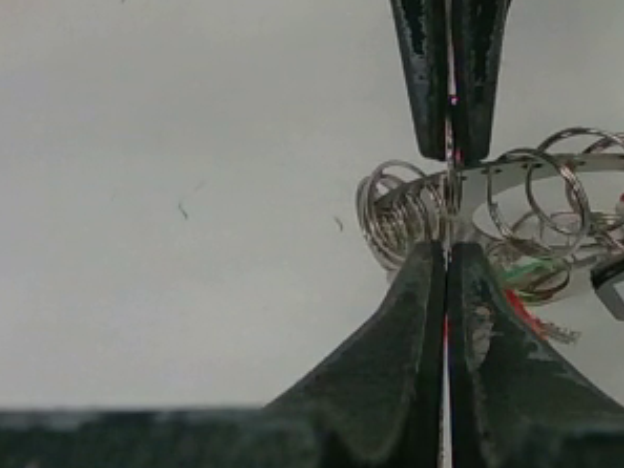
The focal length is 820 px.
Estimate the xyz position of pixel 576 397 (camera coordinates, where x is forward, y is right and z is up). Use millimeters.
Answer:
(79, 26, -16)

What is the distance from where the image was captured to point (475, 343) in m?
0.096

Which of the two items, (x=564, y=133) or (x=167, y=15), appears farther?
(x=167, y=15)

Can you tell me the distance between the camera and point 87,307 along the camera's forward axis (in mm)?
382

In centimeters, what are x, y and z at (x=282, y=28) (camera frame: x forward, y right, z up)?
(36.4, -1.3, 9.1)

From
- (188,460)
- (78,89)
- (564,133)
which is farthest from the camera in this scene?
(78,89)

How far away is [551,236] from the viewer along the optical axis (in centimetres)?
16.7

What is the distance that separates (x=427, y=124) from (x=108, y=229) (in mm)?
267

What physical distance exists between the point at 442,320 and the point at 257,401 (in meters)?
0.231

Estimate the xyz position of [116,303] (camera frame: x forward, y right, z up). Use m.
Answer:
(0.374, -0.081, -0.029)

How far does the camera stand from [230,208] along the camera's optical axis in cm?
35.6

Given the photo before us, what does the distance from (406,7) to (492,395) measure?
69 mm

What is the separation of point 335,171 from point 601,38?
0.117 m

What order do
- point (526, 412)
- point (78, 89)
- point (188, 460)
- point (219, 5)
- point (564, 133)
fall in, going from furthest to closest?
point (78, 89) > point (219, 5) > point (564, 133) > point (526, 412) > point (188, 460)

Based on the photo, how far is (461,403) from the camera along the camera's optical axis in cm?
8.1

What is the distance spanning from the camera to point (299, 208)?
0.338m

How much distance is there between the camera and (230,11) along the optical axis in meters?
0.383

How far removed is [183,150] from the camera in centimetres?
37.7

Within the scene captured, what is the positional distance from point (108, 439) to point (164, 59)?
376 mm

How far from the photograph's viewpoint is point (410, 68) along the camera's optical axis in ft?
0.450

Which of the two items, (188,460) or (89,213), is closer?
(188,460)

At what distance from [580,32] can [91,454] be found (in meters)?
0.289
